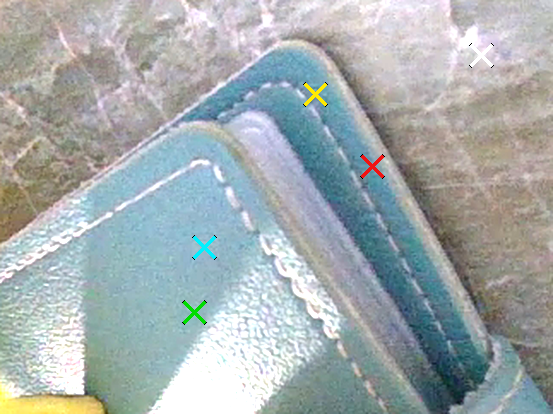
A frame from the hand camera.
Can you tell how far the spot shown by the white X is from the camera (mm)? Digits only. 70
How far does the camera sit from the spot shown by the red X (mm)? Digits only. 76
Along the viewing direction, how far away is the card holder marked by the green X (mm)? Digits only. 81
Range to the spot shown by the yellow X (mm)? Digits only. 75
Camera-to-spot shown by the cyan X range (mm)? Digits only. 77
